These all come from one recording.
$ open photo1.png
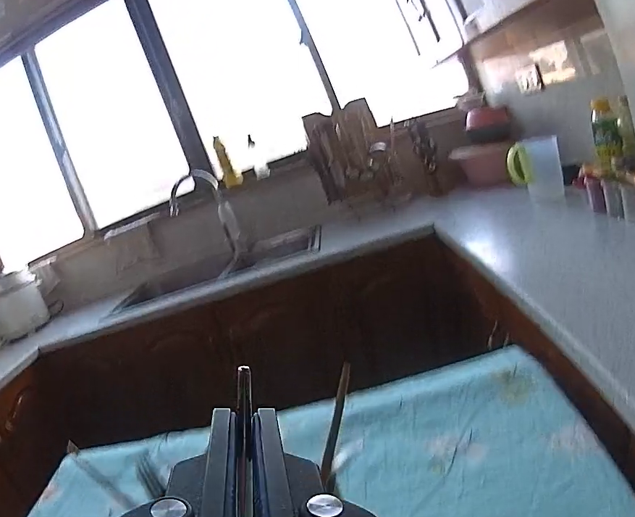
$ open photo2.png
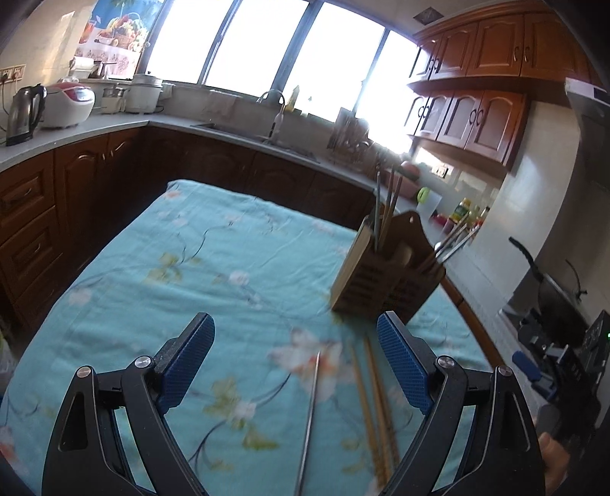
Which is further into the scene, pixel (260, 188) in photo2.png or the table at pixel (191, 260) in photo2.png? The farther one is pixel (260, 188) in photo2.png.
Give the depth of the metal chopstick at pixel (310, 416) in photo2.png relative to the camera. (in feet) Looks like 0.7ft.
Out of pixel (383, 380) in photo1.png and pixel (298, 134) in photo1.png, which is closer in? Pixel (383, 380) in photo1.png is in front.
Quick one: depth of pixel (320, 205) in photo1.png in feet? Somewhere near 5.9ft.
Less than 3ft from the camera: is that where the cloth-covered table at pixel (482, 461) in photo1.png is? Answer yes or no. yes
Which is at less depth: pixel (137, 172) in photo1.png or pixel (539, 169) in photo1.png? Pixel (539, 169) in photo1.png, by the look of it.
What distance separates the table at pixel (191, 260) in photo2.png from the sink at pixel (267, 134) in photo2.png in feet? Straight line: 5.1ft.
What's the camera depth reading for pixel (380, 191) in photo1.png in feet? The depth is 5.4ft.
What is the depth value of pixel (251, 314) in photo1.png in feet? I'd say 4.4ft.
